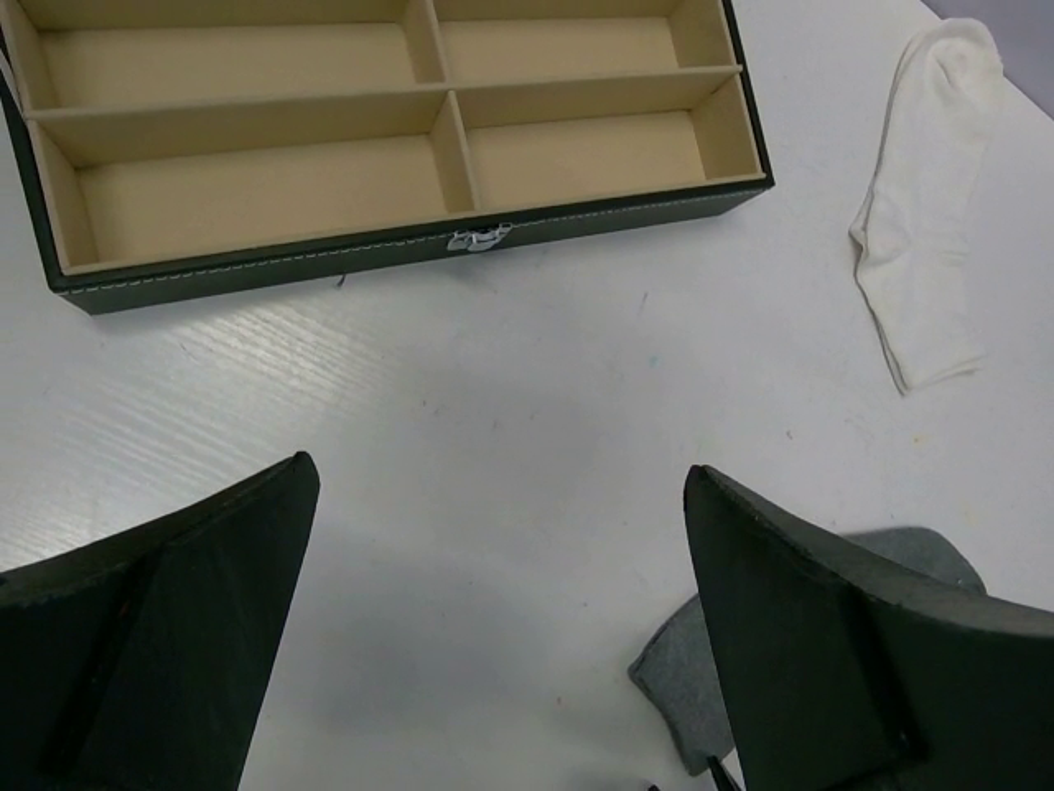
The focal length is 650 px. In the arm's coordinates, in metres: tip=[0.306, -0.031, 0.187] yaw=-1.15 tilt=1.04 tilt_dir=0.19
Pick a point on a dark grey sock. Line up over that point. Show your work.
Dark grey sock: at (676, 671)
Going straight down, the gripper lands at: (381, 473)
Offset right in the picture ≈ 0.166 m
Offset up in the picture ≈ -0.108 m
Picture right, in the arm's axes = (cos(yaw), sin(yaw)) = (cos(-1.15), sin(-1.15)) = (0.408, -0.913)
Picture up, in the arm's axes = (-sin(yaw), cos(yaw)) = (0.913, 0.408)
Move = offset right × picture right + offset up × picture up = 0.166 × (0.408, -0.913) + (-0.108) × (0.913, 0.408) = (-0.031, -0.196) m
Target = tip + move = (0.306, -0.031) + (-0.031, -0.196) = (0.275, -0.227) m
Distance to move = √((-0.031)² + (-0.196)²) = 0.198 m
Lined up before the move (within 0.02 m)? 0.198 ≥ 0.02, so no
